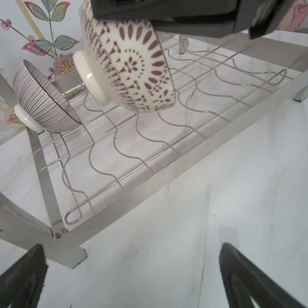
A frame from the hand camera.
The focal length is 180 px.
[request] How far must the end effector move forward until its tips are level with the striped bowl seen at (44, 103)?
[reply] 17.0 cm
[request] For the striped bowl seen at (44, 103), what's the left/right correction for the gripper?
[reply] left: 11.0 cm
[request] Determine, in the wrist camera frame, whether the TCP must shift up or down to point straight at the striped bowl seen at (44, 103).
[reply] up
